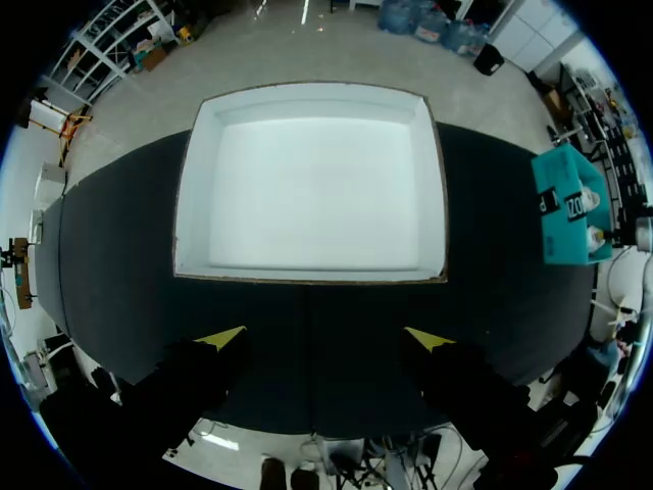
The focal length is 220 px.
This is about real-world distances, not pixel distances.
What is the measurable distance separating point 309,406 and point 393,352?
0.20 metres

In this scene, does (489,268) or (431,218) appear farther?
(489,268)

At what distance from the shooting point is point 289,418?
350 millimetres

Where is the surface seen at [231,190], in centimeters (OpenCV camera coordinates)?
(-17.2, -10.8, 34.9)

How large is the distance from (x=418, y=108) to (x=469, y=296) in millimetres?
358

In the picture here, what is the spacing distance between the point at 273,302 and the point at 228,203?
19.2 centimetres

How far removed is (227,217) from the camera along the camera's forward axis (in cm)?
34.9

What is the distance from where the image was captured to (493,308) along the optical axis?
1.138ft

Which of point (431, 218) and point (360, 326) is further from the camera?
point (360, 326)

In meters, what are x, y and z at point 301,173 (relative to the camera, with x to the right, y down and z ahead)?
(-0.043, -0.132, 0.350)

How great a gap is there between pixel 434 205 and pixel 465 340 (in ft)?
0.95

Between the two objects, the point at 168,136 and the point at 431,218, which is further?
the point at 168,136

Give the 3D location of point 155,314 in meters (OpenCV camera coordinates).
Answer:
(-0.383, 0.144, 0.353)

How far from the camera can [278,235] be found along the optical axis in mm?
349

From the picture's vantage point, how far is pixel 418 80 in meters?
0.44

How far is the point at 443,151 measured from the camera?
13.79 inches

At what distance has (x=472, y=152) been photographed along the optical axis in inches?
13.76

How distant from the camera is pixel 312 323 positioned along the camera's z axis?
350 mm

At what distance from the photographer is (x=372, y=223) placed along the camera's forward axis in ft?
1.15

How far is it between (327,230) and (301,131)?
191mm

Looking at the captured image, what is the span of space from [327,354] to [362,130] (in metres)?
0.41
